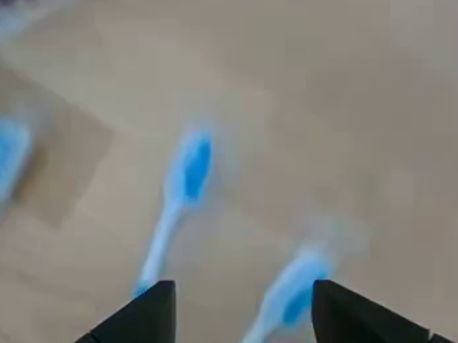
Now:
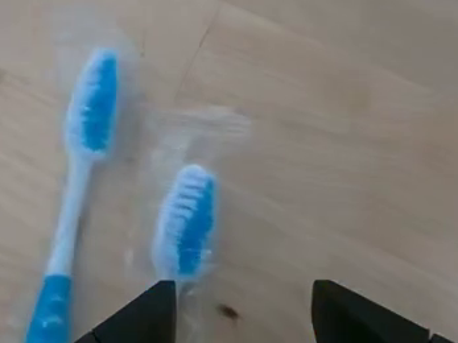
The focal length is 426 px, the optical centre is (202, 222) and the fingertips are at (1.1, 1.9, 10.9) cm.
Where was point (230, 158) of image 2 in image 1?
[276, 215]
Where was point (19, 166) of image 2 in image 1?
[123, 202]
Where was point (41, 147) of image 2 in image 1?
[143, 189]
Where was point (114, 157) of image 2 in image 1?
[197, 204]
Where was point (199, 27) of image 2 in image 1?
[264, 120]
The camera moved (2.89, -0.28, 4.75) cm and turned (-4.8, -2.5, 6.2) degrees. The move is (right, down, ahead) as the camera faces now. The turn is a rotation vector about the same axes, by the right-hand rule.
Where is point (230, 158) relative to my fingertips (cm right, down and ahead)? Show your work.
Same point in image 1: (276, 215)
Lens distortion: small
Corrected for the turn = (276, 215) rotated by (4.8, 2.5, -6.2) degrees = (293, 170)
Parallax in x = 293 - 230 = 63 px
Pixels from centre = 293 - 202 = 91 px
Depth = (focal length * move right - pixels from centre * move ahead) / parallax = (426 * 2.89 - 91 * 4.75) / 63 = (1231.14 - 432.25) / 63 = 798.89 / 63 = 12.7 cm
Right of the camera = (x - centre x) * depth / focal length = (230 - 202) * 12.7 / 426 = 0.8 cm
Down from the camera = (y - centre y) * depth / focal length = (158 - 222) * 12.7 / 426 = -1.9 cm
Offset = (right, down, depth) - fingertips = (0.8, -1.9, 12.7) - (1.1, 1.9, 10.9) = (-0.3, -3.8, 1.8) cm
Would closing now pinch that exact spot? no
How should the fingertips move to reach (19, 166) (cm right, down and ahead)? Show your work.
Same point in image 1: (123, 202)
Lens distortion: small
Corrected for the turn = (123, 202) rotated by (4.8, 2.5, -6.2) degrees = (138, 174)
Parallax in x = 138 - 19 = 119 px
Pixels from centre = 138 - 202 = -64 px
Depth = (focal length * move right - pixels from centre * move ahead) / parallax = (426 * 2.89 - (-64) * 4.75) / 119 = (1231.14 - (-304)) / 119 = 1535.14 / 119 = 12.9 cm
Right of the camera = (x - centre x) * depth / focal length = (19 - 202) * 12.9 / 426 = -5.5 cm
Down from the camera = (y - centre y) * depth / focal length = (166 - 222) * 12.9 / 426 = -1.7 cm
Offset = (right, down, depth) - fingertips = (-5.5, -1.7, 12.9) - (1.1, 1.9, 10.9) = (-6.6, -3.6, 2.0) cm
Would closing now pinch that exact spot? no
